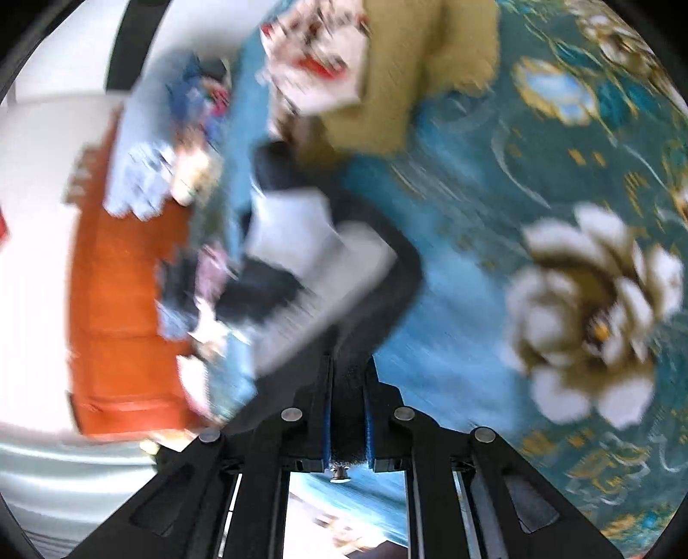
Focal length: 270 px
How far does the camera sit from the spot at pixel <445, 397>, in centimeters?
20 centimeters

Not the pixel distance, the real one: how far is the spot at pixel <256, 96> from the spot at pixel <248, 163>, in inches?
10 inches

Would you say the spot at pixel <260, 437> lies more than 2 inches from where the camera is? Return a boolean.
True

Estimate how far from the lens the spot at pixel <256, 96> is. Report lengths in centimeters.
55 centimeters

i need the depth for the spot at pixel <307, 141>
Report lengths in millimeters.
284 millimeters

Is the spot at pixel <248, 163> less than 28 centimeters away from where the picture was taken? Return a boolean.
False

